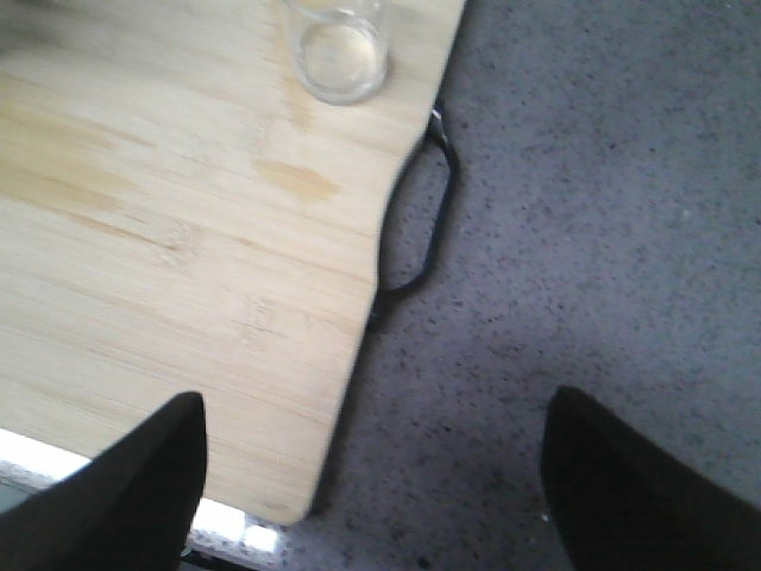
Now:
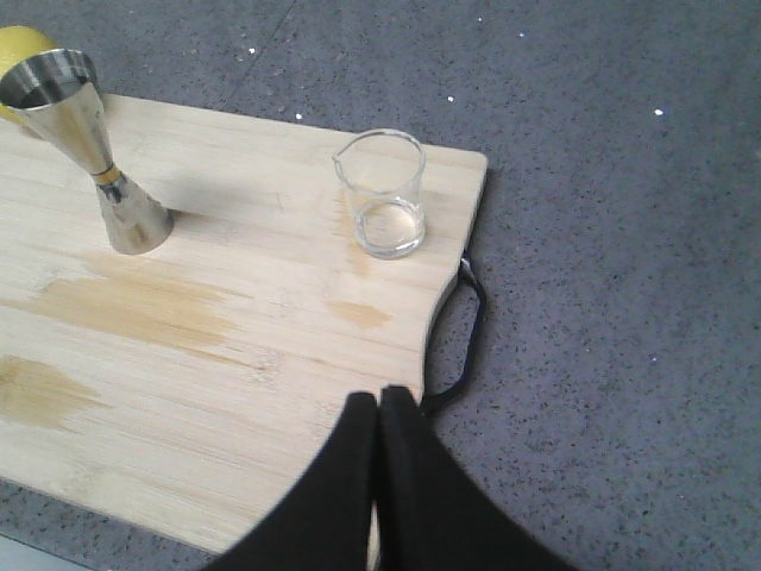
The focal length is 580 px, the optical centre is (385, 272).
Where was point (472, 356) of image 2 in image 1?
[436, 241]
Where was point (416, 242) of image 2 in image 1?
[375, 82]
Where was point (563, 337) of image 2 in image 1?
[543, 221]
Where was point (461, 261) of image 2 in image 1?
[432, 114]
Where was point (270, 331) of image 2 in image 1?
[180, 196]
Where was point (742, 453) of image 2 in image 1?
[718, 366]
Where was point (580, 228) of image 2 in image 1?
[581, 77]
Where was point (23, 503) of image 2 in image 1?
out of view
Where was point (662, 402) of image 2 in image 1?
[643, 305]
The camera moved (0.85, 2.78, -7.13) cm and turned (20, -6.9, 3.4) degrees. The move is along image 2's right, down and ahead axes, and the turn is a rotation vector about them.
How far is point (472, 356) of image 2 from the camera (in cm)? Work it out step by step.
Same point in image 1: (436, 241)
Lens distortion: small
Corrected for the turn = (436, 241) rotated by (-20, 6.9, -3.4) degrees = (516, 445)
Parallax in y = 445 - 356 = 89 px
Pixels from centre = 445 - 272 = 173 px
Depth = (focal length * move down - pixels from centre * move ahead) / parallax = (580 * 2.78 - 173 * (-7.13)) / 89 = (1612.4 - (-1233.49)) / 89 = 2845.89 / 89 = 32.0 cm
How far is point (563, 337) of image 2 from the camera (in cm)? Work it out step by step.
Same point in image 1: (543, 221)
Lens distortion: small
Corrected for the turn = (543, 221) rotated by (-20, 6.9, -3.4) degrees = (630, 417)
Parallax in y = 417 - 337 = 80 px
Pixels from centre = 417 - 272 = 145 px
Depth = (focal length * move down - pixels from centre * move ahead) / parallax = (580 * 2.78 - 145 * (-7.13)) / 80 = (1612.4 - (-1033.85)) / 80 = 2646.25 / 80 = 33.1 cm
